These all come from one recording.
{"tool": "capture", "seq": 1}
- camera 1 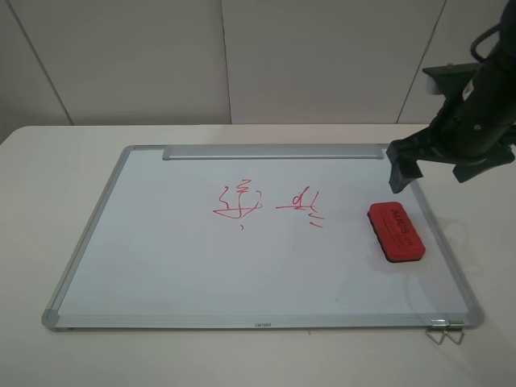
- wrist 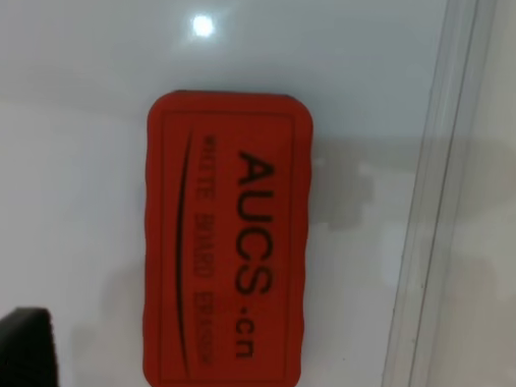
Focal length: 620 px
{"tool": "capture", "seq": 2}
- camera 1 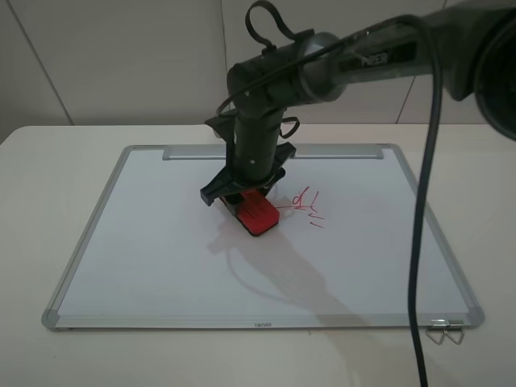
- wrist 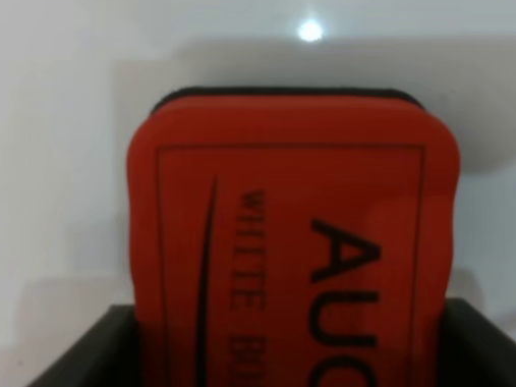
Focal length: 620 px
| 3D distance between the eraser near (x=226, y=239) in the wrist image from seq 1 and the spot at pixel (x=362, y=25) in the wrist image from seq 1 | 94mm. |
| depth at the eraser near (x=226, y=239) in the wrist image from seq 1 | 222mm. |
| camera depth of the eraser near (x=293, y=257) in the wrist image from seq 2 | 108mm. |
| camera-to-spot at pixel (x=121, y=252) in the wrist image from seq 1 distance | 241mm. |
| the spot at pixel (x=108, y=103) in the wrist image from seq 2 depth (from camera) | 145mm. |
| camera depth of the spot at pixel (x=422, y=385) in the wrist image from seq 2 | 114mm. |
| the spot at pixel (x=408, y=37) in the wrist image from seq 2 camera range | 140mm. |
